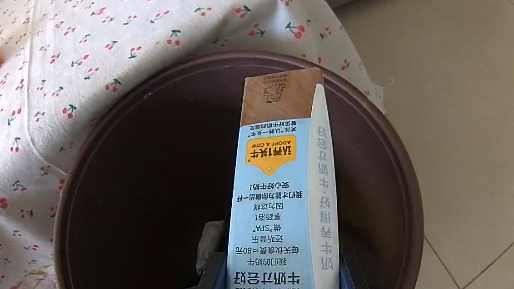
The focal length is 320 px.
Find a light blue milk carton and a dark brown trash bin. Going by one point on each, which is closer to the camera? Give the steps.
Light blue milk carton: pixel (278, 226), depth ≈ 11.0 cm
Dark brown trash bin: pixel (410, 208), depth ≈ 17.0 cm
Comparison: 11.0 < 17.0
Closer to the camera: light blue milk carton
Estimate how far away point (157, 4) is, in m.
0.239
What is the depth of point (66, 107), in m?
0.203
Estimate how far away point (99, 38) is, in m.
0.231
